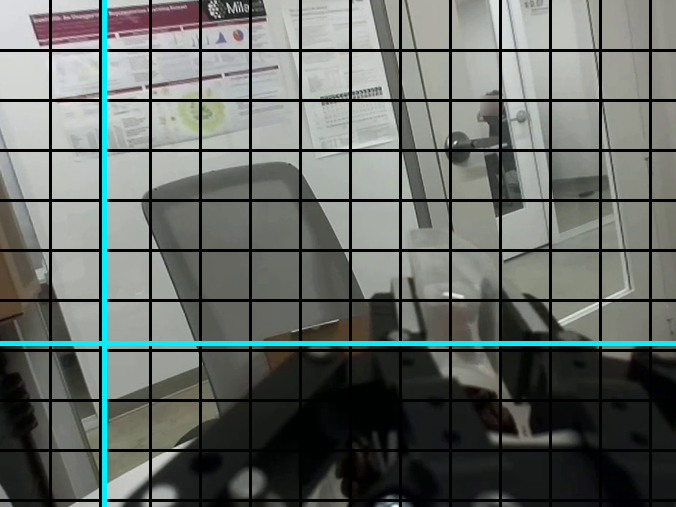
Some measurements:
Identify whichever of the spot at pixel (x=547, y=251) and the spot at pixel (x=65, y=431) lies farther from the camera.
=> Looks like the spot at pixel (x=547, y=251).
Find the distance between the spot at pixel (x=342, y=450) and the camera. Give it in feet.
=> 0.4 feet, roughly.
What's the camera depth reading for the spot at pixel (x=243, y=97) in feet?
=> 6.9 feet or so.
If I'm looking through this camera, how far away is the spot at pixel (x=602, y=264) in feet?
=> 7.3 feet from the camera.
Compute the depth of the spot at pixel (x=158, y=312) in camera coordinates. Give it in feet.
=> I'd say 7.0 feet.
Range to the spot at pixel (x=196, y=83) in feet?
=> Around 6.7 feet.
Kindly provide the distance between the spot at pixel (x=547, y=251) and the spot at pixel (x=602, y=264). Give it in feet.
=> Approximately 0.9 feet.
